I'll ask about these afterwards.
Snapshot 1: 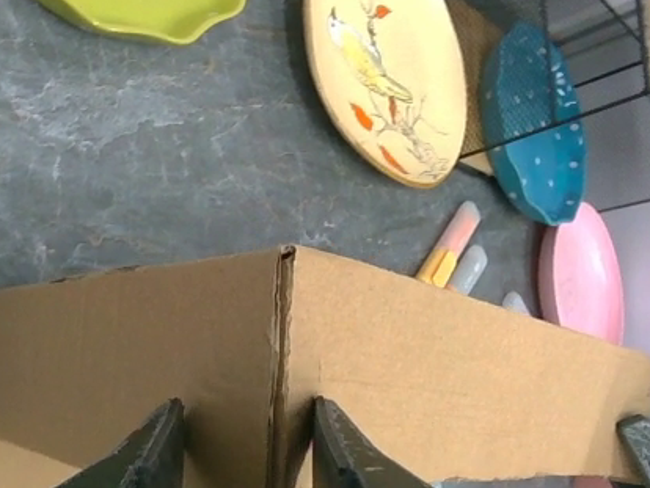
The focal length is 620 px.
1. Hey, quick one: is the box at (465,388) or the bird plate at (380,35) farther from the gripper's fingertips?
the bird plate
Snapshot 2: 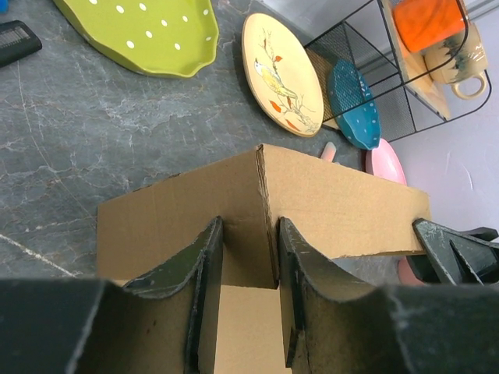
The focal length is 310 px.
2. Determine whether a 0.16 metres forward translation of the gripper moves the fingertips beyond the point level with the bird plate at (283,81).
no
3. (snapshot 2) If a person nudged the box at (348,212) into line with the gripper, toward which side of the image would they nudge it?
left
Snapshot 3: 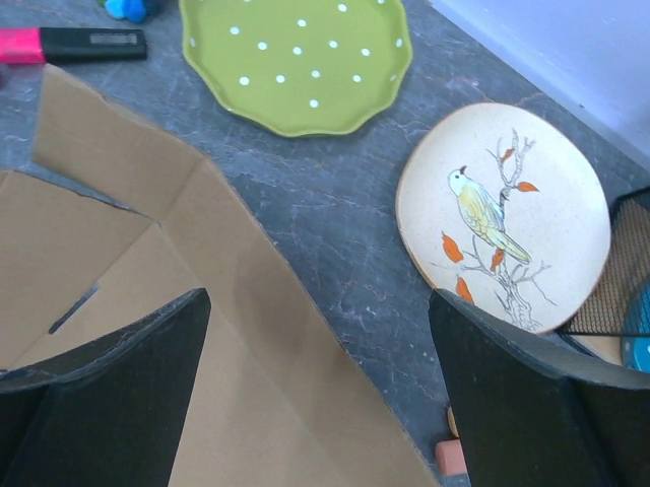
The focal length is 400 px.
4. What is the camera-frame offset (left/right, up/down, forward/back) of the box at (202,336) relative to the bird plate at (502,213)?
0.205 metres to the left, 0.061 metres down and 0.207 metres back
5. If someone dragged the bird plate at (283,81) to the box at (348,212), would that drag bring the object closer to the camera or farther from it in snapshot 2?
closer
